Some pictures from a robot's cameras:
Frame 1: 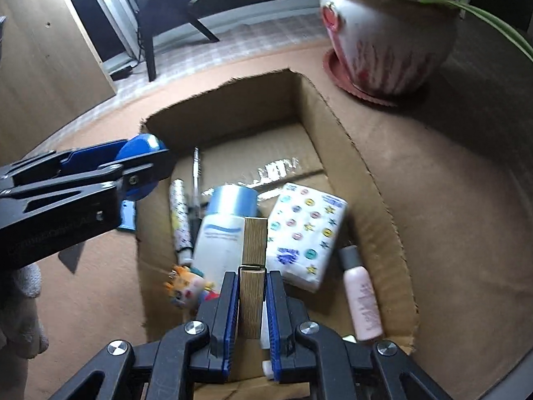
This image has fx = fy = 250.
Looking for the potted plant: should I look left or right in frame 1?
right

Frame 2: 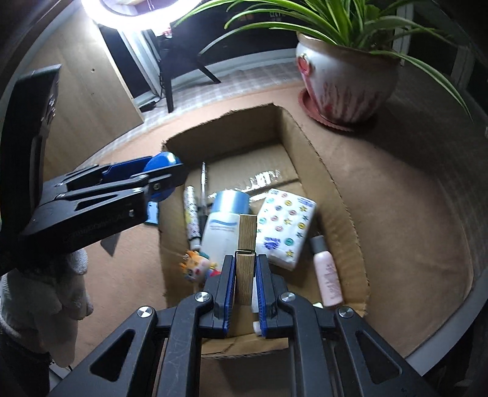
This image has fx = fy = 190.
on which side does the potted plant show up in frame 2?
right

